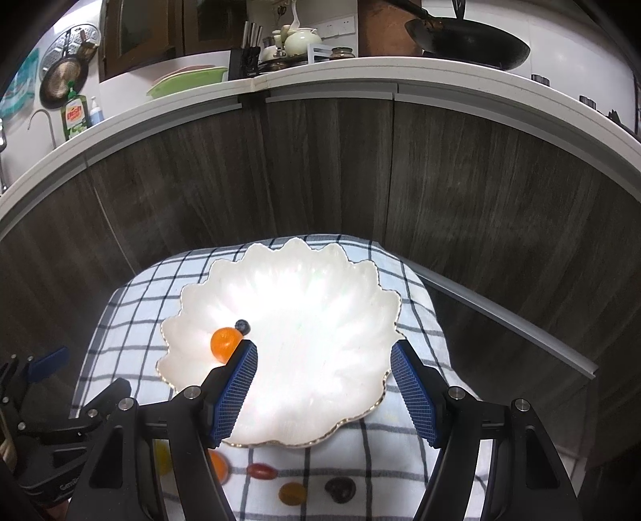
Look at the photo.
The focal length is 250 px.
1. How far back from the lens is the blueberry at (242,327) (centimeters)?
31.1
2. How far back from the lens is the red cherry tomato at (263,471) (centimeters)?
17.9
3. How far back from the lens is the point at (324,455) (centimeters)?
20.3
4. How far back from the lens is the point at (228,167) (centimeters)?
55.9
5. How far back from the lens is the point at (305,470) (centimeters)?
19.1
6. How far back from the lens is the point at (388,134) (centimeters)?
36.5
